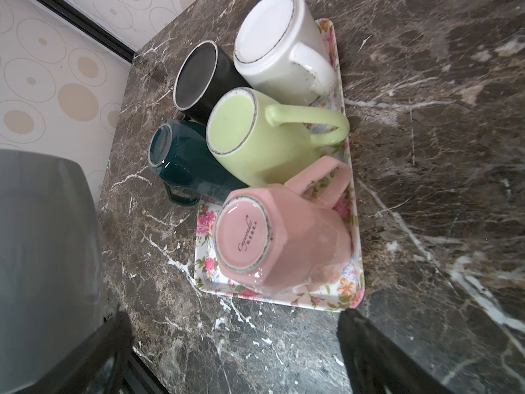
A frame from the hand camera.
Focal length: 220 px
measured fingertip distance to the pink mug at (281, 235): 52 mm
lateral and vertical end effector move to the green mug at (261, 143): 19 mm to the right, then 45 mm up
required lateral move for the floral tray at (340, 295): Right
